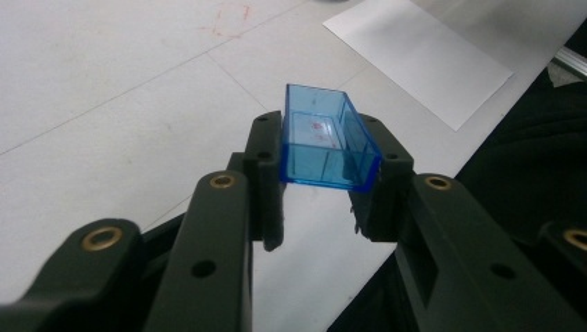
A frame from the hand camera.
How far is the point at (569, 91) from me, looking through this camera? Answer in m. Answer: Close to 0.289 m.
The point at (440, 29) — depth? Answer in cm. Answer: Roughly 28.8 cm from the viewpoint.
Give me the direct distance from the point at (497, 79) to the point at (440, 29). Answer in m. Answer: approx 0.071 m
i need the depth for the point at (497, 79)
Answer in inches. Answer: Roughly 10.4 in.
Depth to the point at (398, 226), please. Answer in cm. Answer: I'd say 9.1 cm.
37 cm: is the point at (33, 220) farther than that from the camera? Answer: Nope
